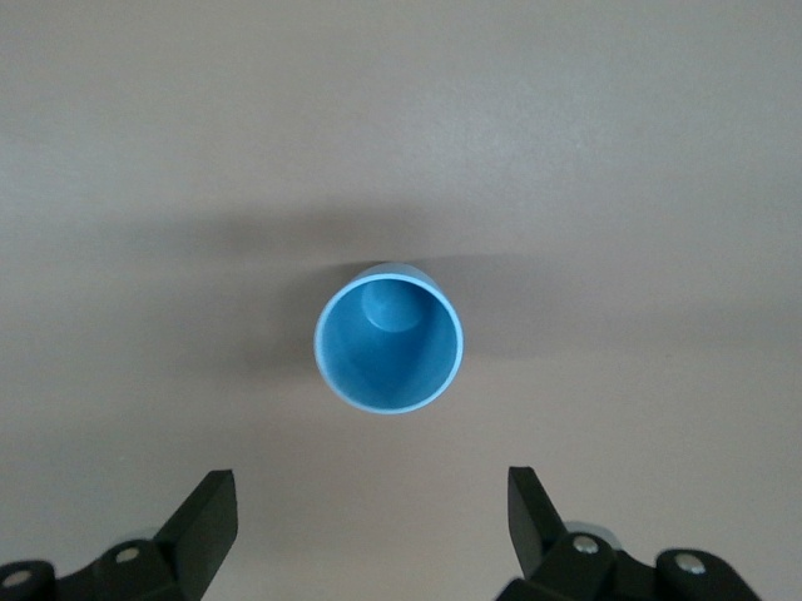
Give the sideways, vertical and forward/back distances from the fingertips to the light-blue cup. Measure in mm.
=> right 1 mm, up 13 mm and forward 199 mm
